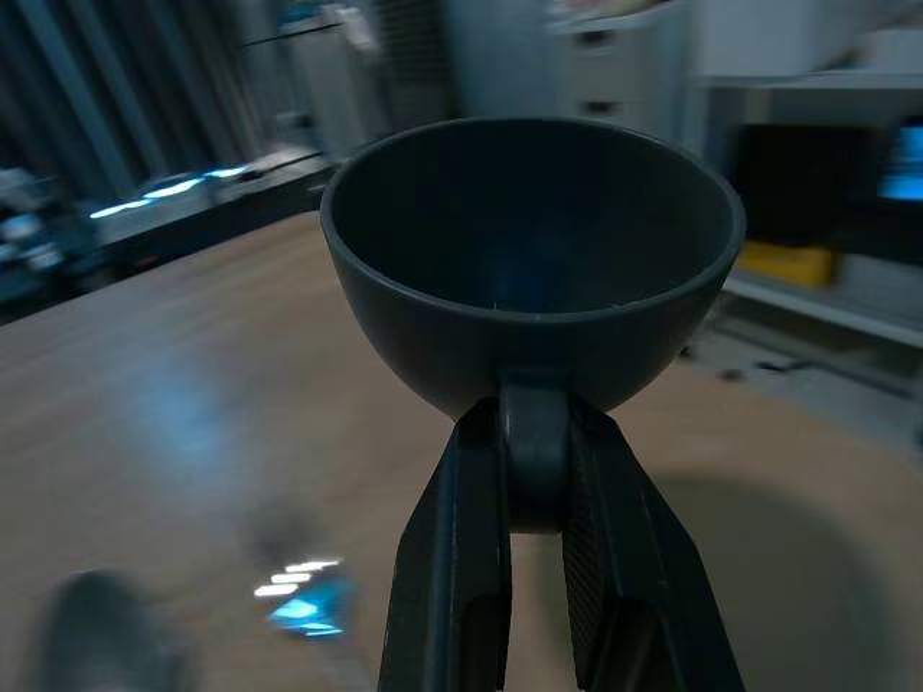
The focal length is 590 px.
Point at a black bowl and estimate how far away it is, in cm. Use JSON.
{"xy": [563, 248], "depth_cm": 16.9}
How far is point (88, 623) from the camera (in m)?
0.210
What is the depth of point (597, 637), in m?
0.069
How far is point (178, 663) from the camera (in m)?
0.191
